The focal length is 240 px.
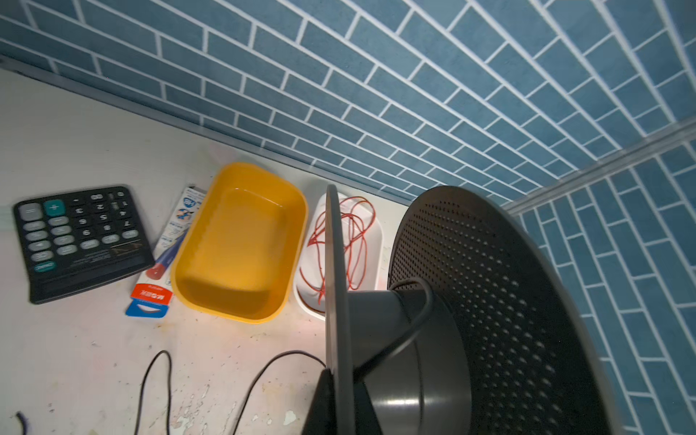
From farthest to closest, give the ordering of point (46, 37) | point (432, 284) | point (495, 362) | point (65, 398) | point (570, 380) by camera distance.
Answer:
point (46, 37)
point (65, 398)
point (432, 284)
point (495, 362)
point (570, 380)

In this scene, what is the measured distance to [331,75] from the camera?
41.9 centimetres

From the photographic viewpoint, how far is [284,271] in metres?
0.427

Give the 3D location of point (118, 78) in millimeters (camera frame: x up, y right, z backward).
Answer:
(258, -379, -422)

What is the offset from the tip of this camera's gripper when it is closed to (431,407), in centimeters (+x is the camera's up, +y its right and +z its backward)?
(-1.8, 4.2, -1.3)

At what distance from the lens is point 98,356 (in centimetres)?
31.0

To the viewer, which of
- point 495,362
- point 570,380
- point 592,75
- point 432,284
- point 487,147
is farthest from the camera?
point 487,147

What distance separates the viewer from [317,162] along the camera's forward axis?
2.008 ft

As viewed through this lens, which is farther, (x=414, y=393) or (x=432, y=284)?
(x=432, y=284)

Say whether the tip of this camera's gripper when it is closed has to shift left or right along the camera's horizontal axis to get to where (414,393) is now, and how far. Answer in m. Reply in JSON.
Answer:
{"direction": "right", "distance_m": 0.034}

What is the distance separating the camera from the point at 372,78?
1.386ft

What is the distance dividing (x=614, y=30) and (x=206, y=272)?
71.1 cm

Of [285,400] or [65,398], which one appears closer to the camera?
[65,398]

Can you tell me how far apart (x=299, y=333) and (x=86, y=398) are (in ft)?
0.912

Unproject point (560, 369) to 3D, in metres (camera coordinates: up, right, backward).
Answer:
(-0.035, 0.063, -0.069)

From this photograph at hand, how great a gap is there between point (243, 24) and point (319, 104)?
161 millimetres

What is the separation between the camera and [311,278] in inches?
19.15

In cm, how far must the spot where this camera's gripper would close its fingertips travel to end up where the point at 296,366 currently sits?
36.8

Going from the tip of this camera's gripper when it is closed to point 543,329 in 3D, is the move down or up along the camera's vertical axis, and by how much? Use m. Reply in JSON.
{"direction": "up", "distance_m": 0.024}

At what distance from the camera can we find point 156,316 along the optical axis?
1.144ft

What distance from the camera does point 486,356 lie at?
0.100 meters

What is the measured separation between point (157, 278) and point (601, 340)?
36.58 inches

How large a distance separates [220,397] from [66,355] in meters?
0.192

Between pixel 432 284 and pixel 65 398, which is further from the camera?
pixel 65 398

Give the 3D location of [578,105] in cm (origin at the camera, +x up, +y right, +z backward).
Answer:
(24.0, 46.3, -47.3)

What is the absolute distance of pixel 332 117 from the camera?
49.3cm

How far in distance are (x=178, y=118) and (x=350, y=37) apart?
1.185 ft
